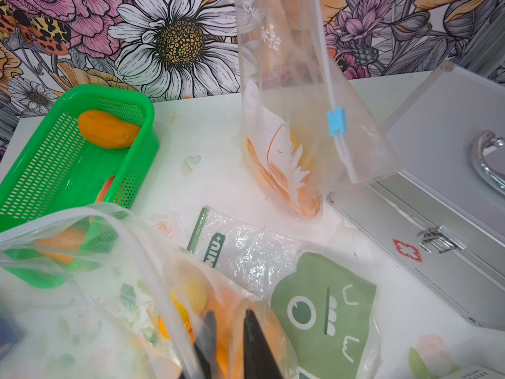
Need the vertical delta between the gripper's pointing axis and the silver case seen at (456, 147) in gripper coordinates. Round it.
Up by 3 cm.
By how much should the gripper move forward to bring its tips level with the silver case seen at (456, 147)? Round it.
16 cm.
Relative to where the hand is now, is the silver case seen at (456, 147) left or right?
Right.
